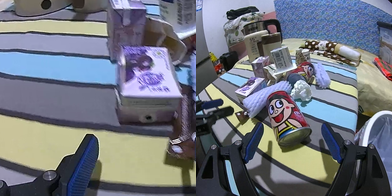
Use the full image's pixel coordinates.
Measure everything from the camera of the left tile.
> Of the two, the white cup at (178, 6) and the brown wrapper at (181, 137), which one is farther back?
The white cup, by depth.
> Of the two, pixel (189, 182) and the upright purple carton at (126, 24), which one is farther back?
The upright purple carton at (126, 24), by depth.
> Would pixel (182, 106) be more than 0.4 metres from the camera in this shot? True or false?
false
